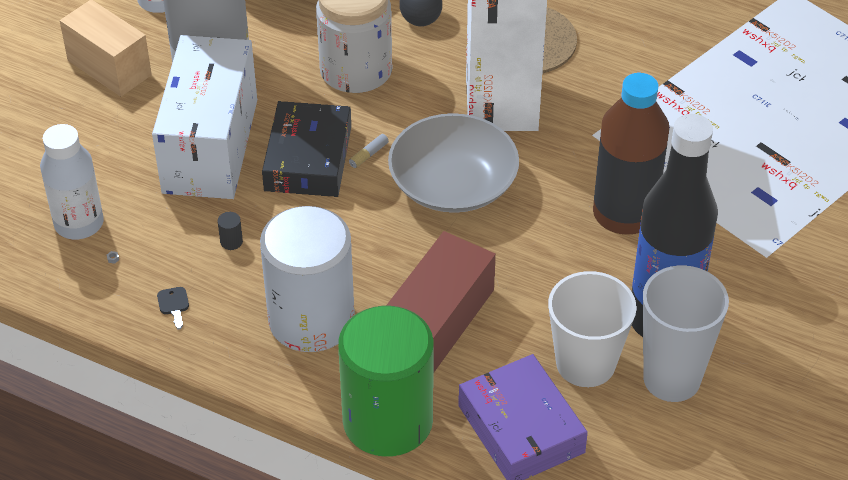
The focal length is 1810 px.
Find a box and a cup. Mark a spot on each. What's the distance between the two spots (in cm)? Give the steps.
Box: at (205, 117), depth: about 160.8 cm
Cup: at (592, 316), depth: about 152.0 cm
Difference in the image plane: about 37.7 cm
Depth difference = 160.8 - 152.0 = 8.8 cm
Total distance = sqrt(difference in the image plane^2 + depth difference^2) = sqrt(37.7^2 + 8.8^2) = 38.7 cm
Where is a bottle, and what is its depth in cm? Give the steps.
Pixel: (677, 210)
Opposite edges: (641, 221), (714, 231)
Size in pixels = sqrt((714 - 641)^2 + (231 - 221)^2) = 74 px
True size: about 5.8 cm
Distance from the camera = focal length * true size / size in pixels = 1810 * 5.8 / 74 = 141.9 cm
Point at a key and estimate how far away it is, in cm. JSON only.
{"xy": [173, 303], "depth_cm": 156.5}
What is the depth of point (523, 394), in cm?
146.7
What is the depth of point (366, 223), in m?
1.631
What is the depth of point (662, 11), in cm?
181.8
